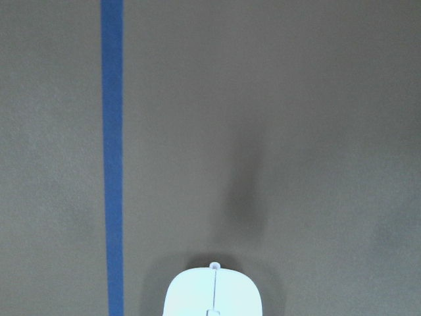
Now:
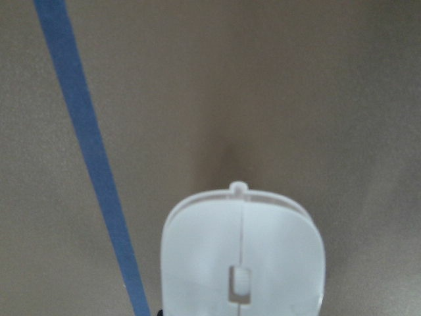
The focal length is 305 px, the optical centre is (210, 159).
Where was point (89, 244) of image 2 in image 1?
[85, 290]
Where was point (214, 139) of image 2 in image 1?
[195, 225]
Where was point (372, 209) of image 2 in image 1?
[306, 289]
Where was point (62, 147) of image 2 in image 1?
[84, 216]
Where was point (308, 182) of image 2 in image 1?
[259, 263]
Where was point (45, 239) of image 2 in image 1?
[51, 282]
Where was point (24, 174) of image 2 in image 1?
[50, 231]
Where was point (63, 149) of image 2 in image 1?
[85, 217]
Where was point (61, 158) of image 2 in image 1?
[81, 223]
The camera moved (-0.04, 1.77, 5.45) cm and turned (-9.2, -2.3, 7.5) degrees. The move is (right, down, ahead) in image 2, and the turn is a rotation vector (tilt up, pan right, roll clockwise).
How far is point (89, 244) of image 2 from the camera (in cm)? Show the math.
In image 1: (85, 290)
Lens distortion: small
Corrected for the turn = (85, 290) rotated by (9.2, 2.3, -7.5) degrees = (119, 247)
Parallax in x = 119 − 89 = 30 px
Pixels from centre = 119 − 210 = -91 px
Depth = (focal length × move right − pixels from centre × move ahead) ÷ parallax = (305 × (-0.04) − (-91) × 5.45) ÷ 30 = (-12.2 − (-495.95)) ÷ 30 = 483.75 ÷ 30 = 16.1 cm
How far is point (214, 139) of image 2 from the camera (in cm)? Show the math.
In image 1: (195, 225)
Lens distortion: small
Corrected for the turn = (195, 225) rotated by (9.2, 2.3, -7.5) degrees = (213, 176)
Parallax in y = 176 − 139 = 37 px
Pixels from centre = 176 − 159 = 17 px
Depth = (focal length × move down − pixels from centre × move ahead) ÷ parallax = (305 × 1.77 − 17 × 5.45) ÷ 37 = (539.85 − 92.65) ÷ 37 = 447.2 ÷ 37 = 12.1 cm
